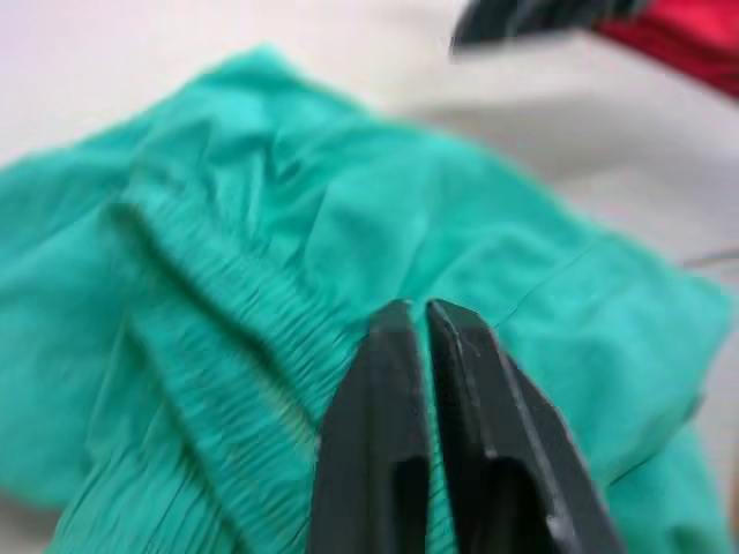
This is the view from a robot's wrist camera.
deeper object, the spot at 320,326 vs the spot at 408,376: spot at 320,326
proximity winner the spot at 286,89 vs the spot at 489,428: spot at 489,428
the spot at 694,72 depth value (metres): 0.393
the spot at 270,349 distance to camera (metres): 0.100
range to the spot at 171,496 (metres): 0.087
